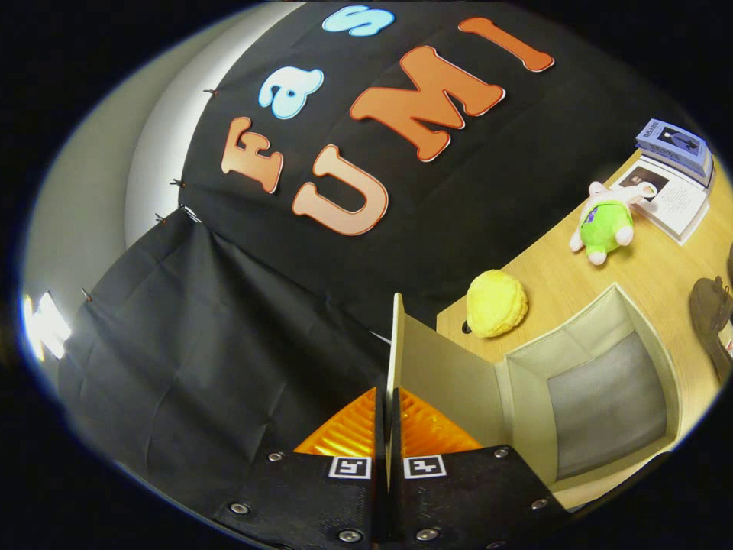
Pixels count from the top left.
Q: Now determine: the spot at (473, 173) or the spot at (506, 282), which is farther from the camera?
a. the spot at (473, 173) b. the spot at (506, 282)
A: a.
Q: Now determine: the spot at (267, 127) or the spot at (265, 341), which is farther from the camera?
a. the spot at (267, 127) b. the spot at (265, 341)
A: b.
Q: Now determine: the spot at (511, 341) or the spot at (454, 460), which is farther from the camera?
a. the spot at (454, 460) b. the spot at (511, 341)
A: b.
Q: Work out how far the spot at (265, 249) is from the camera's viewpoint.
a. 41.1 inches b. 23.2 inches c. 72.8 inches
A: a.
